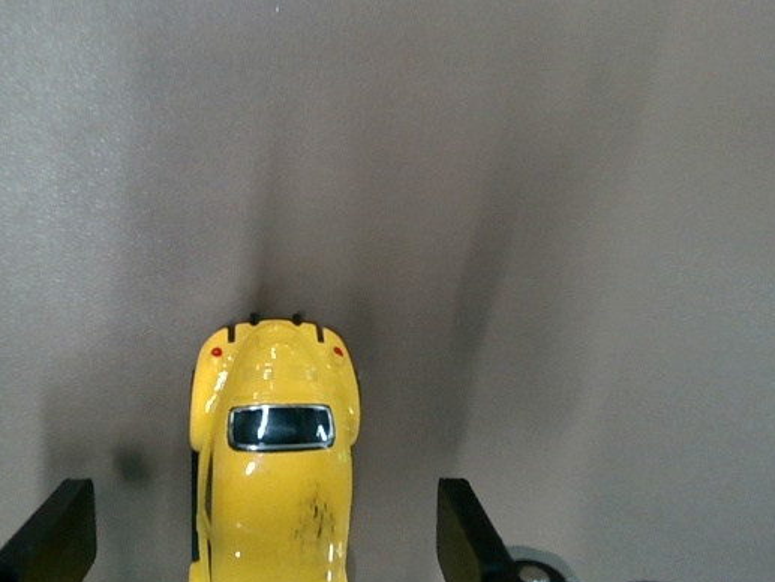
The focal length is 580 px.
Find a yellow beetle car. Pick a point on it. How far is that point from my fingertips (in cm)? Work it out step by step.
Where the fingertips would meet: at (267, 490), depth ~ 16.4 cm
Yellow beetle car: at (275, 399), depth ~ 13.4 cm
Ahead = object depth - fingertip depth = 13.4 - 16.4 = -3.0 cm
Right of the fingertips ~ 0.4 cm
Down from the fingertips ~ -3.3 cm
Straight-line distance = sqrt(ahead**2 + right**2 + down**2) = sqrt((-3.0)**2 + 0.4**2 + (-3.3)**2) = 4.5 cm
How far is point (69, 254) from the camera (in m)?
0.15
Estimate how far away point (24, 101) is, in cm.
14.7
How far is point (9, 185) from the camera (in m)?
0.15
